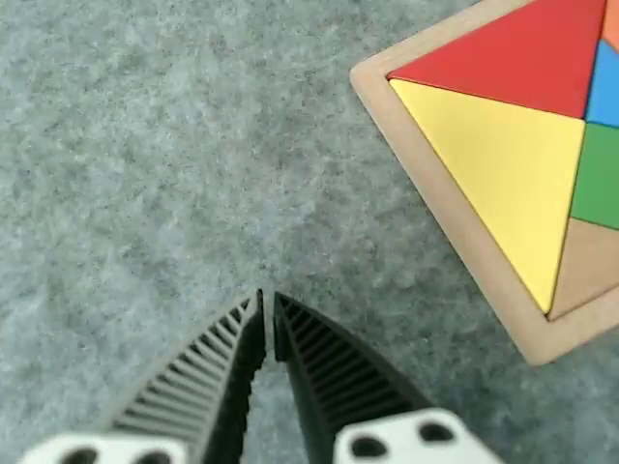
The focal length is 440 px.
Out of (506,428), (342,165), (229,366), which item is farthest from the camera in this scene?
(342,165)

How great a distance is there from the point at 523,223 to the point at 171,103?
13.4cm

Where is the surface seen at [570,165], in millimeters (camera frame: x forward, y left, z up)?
(142, -85, 22)

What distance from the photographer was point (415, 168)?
15.4cm

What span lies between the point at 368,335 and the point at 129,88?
0.432 feet

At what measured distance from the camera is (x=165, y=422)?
0.08m

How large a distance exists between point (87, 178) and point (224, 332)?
100 mm

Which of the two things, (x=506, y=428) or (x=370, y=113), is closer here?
(x=506, y=428)

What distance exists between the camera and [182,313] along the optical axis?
150mm

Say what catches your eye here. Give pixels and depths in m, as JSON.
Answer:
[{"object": "square wooden tray", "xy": [461, 218], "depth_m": 0.145}]

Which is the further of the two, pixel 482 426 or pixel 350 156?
pixel 350 156

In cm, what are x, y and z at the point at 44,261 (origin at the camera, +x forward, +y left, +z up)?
(15.9, 9.6, -1.0)

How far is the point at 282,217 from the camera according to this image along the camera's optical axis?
0.509 feet

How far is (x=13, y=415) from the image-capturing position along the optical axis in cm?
14.7

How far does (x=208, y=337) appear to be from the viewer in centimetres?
10.0

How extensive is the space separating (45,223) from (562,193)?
18.0cm

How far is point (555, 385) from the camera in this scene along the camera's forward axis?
0.14 metres

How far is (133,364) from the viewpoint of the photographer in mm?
147
